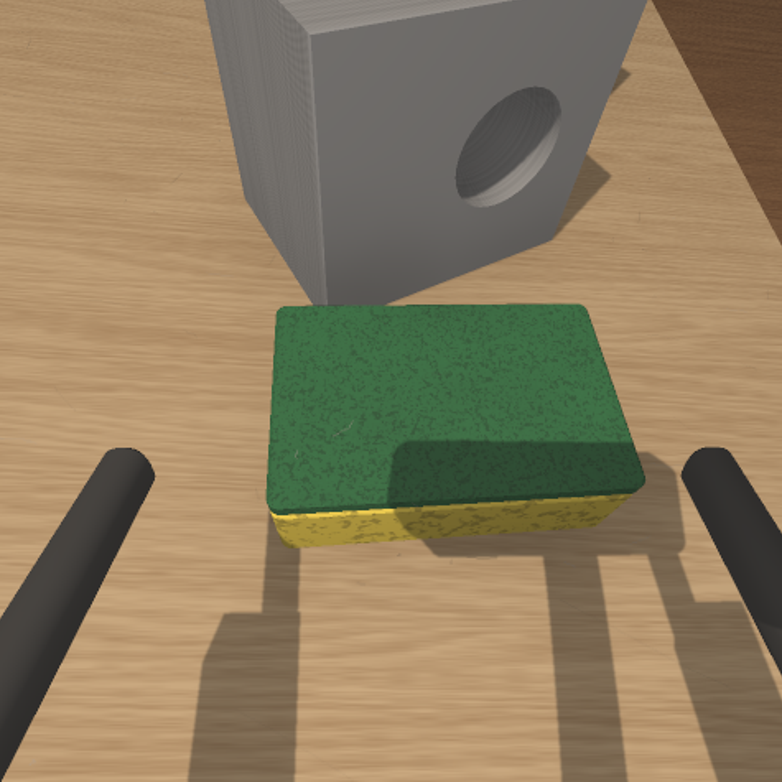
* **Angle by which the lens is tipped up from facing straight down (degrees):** 32
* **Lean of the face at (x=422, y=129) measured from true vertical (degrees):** 0
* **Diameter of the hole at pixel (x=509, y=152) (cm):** 4.1
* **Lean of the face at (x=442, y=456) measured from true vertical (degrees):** 90
